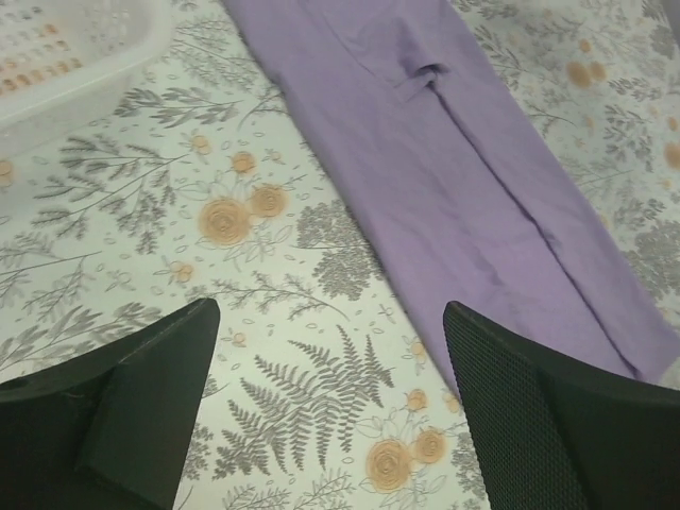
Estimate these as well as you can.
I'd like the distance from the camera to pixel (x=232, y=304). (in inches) 12.7 inches
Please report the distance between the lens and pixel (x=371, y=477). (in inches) 13.0 inches
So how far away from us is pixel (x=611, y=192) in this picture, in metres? 0.504 metres
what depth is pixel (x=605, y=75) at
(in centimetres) 55.3 centimetres
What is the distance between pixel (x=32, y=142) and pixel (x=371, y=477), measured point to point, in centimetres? 35.2 centimetres
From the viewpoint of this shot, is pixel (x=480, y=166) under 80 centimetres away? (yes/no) yes
